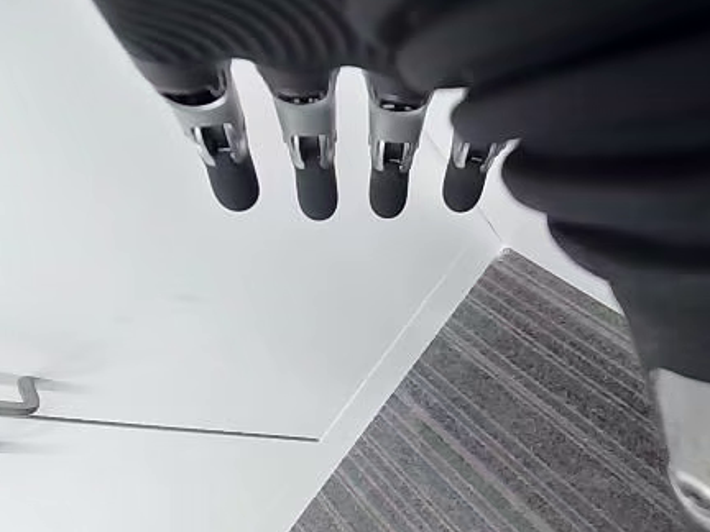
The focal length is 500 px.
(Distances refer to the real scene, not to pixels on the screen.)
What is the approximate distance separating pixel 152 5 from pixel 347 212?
18.34 inches

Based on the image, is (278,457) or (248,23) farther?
(278,457)

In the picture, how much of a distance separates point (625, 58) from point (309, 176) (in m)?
0.126

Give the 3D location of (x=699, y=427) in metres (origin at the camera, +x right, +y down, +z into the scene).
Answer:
(0.060, 0.028, 0.079)

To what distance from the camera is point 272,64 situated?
0.089 metres

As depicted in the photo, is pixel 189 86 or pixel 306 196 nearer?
pixel 189 86

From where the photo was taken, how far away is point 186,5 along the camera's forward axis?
0.077m

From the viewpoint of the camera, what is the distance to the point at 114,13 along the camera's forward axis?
0.083 metres

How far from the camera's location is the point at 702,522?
9.5cm

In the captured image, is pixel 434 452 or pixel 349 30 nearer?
pixel 349 30

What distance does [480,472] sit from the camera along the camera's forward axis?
726mm

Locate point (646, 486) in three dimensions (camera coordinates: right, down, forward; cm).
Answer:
(38.1, 29.1, 60.2)

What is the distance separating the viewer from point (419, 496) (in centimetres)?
76.3

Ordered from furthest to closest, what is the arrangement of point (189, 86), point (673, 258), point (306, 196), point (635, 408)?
point (635, 408) > point (306, 196) > point (189, 86) > point (673, 258)

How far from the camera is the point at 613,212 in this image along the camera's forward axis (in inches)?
2.45

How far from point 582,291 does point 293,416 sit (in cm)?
45.8

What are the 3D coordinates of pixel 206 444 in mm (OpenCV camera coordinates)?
(-168, 207, 614)

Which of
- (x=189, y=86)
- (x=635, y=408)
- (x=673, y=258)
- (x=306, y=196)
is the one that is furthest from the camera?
(x=635, y=408)

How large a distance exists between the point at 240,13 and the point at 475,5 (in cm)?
3.8

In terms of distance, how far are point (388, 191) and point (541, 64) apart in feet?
0.434

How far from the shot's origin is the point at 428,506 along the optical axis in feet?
2.469

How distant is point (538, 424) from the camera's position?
70.1cm

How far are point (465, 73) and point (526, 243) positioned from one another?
2.297ft
